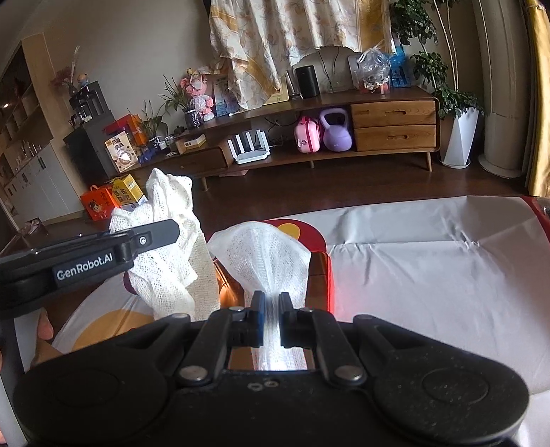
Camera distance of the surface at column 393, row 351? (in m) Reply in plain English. The range from the camera to the surface at column 393, row 351 is 0.06 m.
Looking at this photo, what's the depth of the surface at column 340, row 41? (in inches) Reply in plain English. The surface at column 340, row 41 has a depth from the camera of 47 in.
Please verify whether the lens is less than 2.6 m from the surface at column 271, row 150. Yes.
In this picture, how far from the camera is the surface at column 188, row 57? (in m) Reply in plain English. From the viewpoint of this photo, the surface at column 188, row 57 is 1.53 m away.
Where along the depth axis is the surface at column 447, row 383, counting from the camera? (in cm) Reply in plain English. Measured from the camera, the surface at column 447, row 383 is 4 cm away.
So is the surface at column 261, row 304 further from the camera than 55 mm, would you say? Yes.
